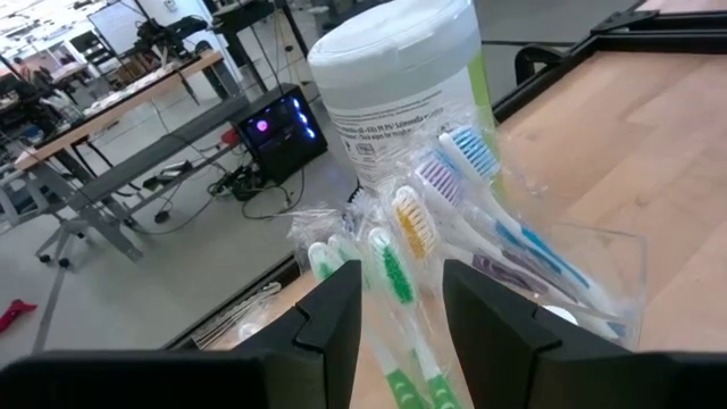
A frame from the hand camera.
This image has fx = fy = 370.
The distance from the camera to the green toothbrush @ (394,276) is 14.0 centimetres.
From where the picture was taken, pixel (102,127) is about 209.5 centimetres away.
Comparing how far pixel (402,57) and pixel (186,182) are from the camera, the nearer is pixel (402,57).
